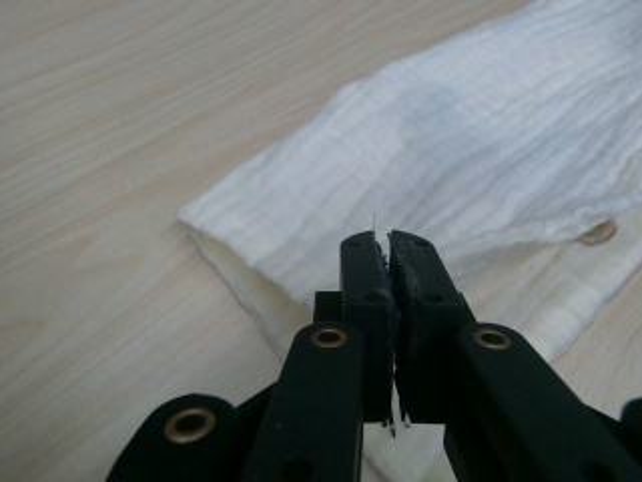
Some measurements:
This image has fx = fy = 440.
What's the distance from my viewpoint to point <259, 139>?
20.9 centimetres
Is point <554, 270> farther from the camera than point <510, 37>?
Nope
Taking point <59, 274> as the reference, how far behind it is point <508, 111> in depth?
3.8 centimetres
Tell me the distance from the camera to point <203, 264>.
17.7 centimetres
Point <259, 139> is how far from point <203, 264>?
6.8 centimetres
Quick check: how far is point <554, 270> from point <510, 37>?
14.7 centimetres
From this vantage point, how far off is point <598, 266>?
17.1 centimetres
